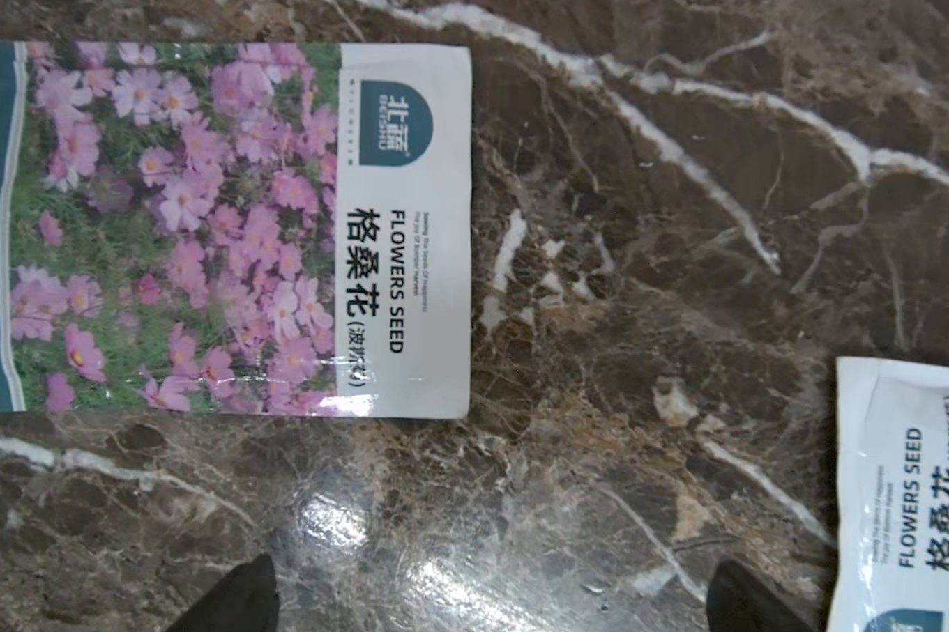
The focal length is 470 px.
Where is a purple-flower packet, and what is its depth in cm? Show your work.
Location: (205, 227)
Endpoints: (201, 411), (206, 44)
Size in the image = √((206 − 201)² + (411 − 44)²) = 367 px
Physical size ≈ 11.6 cm
Depth = focal length × physical size ÷ size in the image = 470 × 11.6 ÷ 367 = 14.9 cm
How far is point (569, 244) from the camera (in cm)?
15.6
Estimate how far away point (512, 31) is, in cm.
15.7
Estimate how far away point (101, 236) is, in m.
0.157
